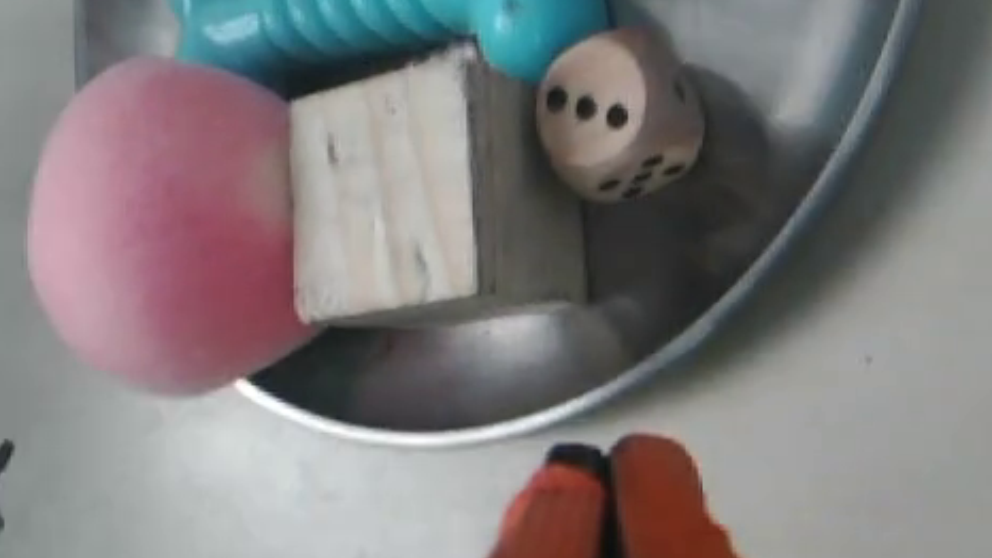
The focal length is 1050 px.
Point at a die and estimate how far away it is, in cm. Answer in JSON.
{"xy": [620, 105], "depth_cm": 22.7}
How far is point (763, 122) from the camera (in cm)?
24.3
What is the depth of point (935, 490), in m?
0.219
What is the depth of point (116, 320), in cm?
23.5
